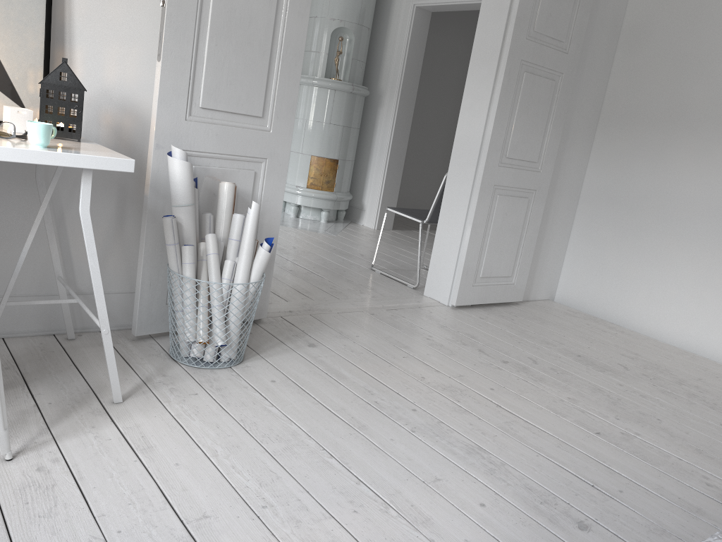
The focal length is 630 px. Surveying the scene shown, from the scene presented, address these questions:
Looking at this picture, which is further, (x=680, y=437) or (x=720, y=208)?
(x=720, y=208)

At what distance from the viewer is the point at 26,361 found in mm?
2164

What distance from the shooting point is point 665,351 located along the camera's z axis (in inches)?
145

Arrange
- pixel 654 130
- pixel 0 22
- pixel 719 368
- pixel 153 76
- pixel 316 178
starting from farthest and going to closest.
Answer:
1. pixel 316 178
2. pixel 654 130
3. pixel 719 368
4. pixel 153 76
5. pixel 0 22

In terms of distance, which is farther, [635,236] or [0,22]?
[635,236]

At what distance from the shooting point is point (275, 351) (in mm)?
2650

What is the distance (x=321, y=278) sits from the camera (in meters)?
4.00

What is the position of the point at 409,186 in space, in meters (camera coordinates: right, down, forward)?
(0.58, -0.99, 7.51)

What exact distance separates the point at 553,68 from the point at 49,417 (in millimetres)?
3250

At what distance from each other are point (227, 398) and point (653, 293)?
299cm

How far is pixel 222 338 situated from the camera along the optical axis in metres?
2.35

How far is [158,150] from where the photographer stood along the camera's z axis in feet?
7.66

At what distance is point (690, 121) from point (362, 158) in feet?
10.8

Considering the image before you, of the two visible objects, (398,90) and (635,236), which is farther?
(398,90)

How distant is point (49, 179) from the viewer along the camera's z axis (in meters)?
2.28

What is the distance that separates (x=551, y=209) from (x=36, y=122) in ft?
10.9

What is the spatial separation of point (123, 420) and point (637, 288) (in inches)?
132

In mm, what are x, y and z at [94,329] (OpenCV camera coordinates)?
(-1073, 246, 2520)

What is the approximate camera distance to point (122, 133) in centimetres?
239

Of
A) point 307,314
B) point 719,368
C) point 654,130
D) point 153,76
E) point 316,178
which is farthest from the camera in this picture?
point 316,178

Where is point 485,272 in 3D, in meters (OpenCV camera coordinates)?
(0.77, 0.02, 3.87)

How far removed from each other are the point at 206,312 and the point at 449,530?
1.21 metres

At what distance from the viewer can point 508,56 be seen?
347 centimetres
